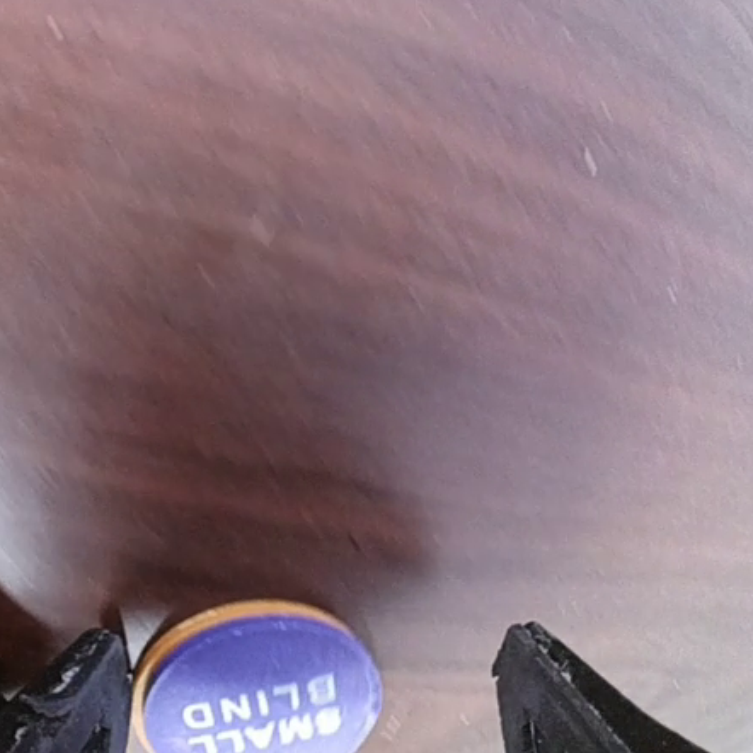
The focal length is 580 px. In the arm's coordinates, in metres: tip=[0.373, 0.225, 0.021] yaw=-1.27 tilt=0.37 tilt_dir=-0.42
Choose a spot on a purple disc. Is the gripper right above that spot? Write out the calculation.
Purple disc: at (280, 690)
Spot straight below the gripper: (313, 665)
Offset right in the image: about -0.007 m
Offset up in the image: about -0.004 m
Image right, in the arm's axes = (cos(yaw), sin(yaw)) = (cos(-1.27), sin(-1.27)) = (0.296, -0.955)
Image up, in the arm's axes = (-sin(yaw), cos(yaw)) = (0.955, 0.296)
Move = offset right * image right + offset up * image up = -0.007 * (0.296, -0.955) + (-0.004) * (0.955, 0.296) = (-0.006, 0.006) m
New position = tip + move = (0.373, 0.225) + (-0.006, 0.006) = (0.367, 0.231) m
Distance to move = sqrt((-0.006)^2 + 0.006^2) = 0.008 m
Lined up (within 0.02 m)? 0.008 < 0.02, so yes
